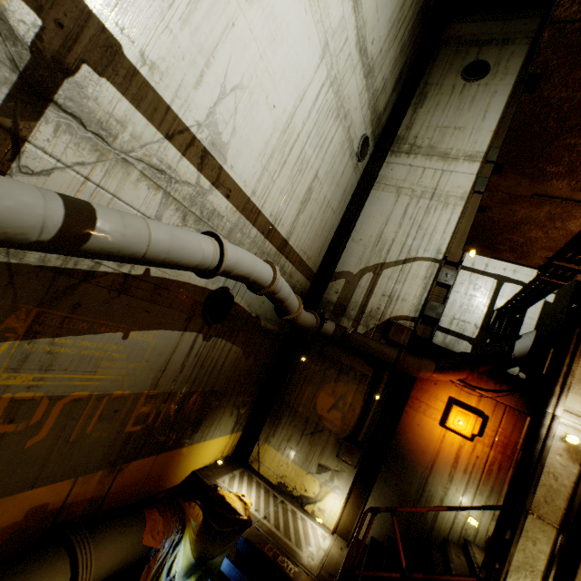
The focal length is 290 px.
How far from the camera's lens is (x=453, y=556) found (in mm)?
5984

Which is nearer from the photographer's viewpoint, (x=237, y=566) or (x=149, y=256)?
(x=149, y=256)

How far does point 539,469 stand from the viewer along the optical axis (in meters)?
4.51

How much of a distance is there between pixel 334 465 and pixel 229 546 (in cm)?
313

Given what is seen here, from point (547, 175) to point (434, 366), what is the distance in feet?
16.6

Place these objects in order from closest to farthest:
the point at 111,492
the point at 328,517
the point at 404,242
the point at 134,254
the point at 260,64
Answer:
the point at 134,254 → the point at 260,64 → the point at 111,492 → the point at 328,517 → the point at 404,242

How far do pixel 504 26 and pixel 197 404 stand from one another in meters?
15.2

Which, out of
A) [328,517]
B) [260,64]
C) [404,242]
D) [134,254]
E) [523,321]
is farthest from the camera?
[404,242]

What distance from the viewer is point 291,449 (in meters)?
8.49

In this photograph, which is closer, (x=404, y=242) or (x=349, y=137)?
(x=349, y=137)

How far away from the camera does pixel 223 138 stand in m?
4.71

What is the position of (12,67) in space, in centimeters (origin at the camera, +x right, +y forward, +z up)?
(-245, 256, 197)

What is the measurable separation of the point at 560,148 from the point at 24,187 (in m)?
4.67

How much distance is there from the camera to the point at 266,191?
605 centimetres

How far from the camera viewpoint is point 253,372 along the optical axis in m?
8.30

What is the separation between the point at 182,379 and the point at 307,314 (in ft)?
10.2

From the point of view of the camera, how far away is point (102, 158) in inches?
133

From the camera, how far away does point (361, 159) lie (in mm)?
9477

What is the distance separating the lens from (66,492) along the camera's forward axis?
14.7 ft

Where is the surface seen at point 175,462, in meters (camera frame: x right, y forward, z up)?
(-2.61, 6.60, -3.91)

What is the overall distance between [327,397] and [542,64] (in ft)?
26.3

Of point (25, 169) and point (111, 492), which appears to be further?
point (111, 492)

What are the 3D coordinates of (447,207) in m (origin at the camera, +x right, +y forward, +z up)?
(4.76, 8.84, 2.53)
